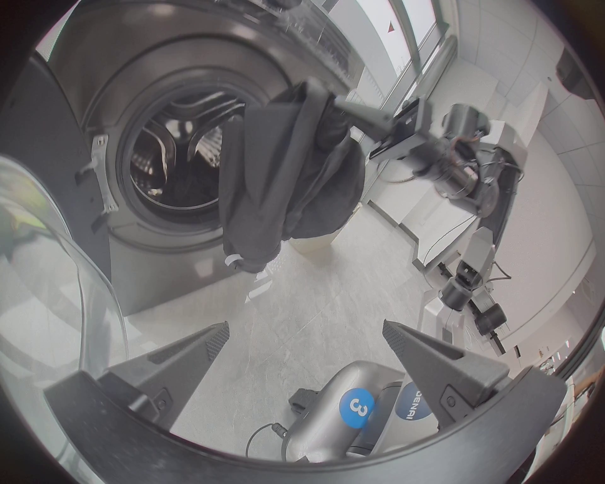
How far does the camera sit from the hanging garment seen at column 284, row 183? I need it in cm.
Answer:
16.0 cm
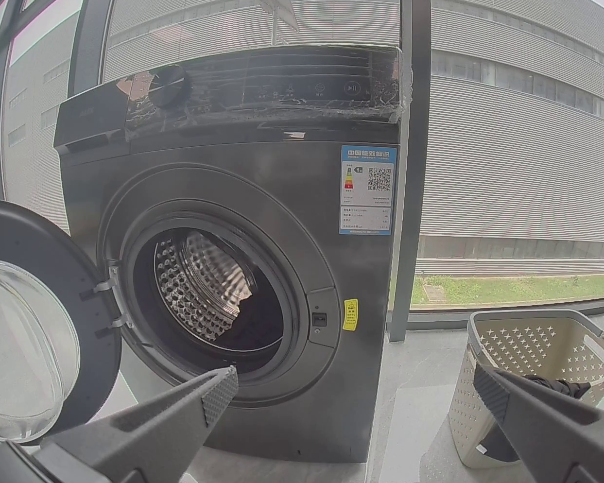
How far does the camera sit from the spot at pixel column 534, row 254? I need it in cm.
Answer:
87.0 cm
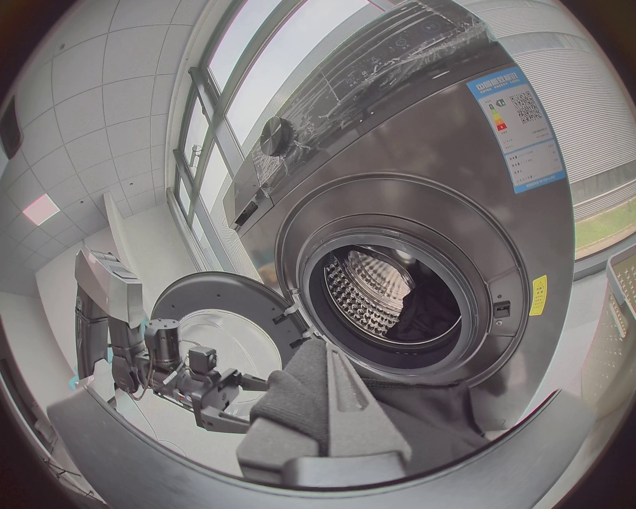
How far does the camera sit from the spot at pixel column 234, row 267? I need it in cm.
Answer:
243.5 cm
